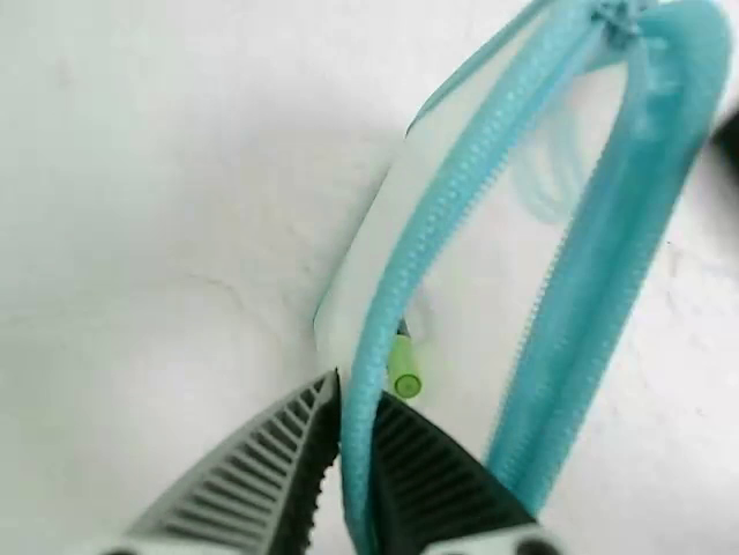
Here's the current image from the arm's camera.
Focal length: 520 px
Prompt: Any idea how far point (473, 323) is from point (215, 204)? I need it in centimeters.
Response: 17

Prompt: Tell me the distance from the camera to point (82, 367). I need it in centimeters.
Response: 31

Prompt: Distance of point (8, 139) from camera < 26 cm?
Response: no

Prompt: Quick one: depth of point (473, 323)? I need it in centimeters.
Response: 30

Prompt: What's the camera depth reading for point (361, 161)? I need it in centimeters.
Response: 31

Prompt: Range to point (225, 406)? I need it in centimeters.
Response: 30

Prompt: How much distance separates the camera from point (215, 204)? I need it in centimeters.
Response: 31

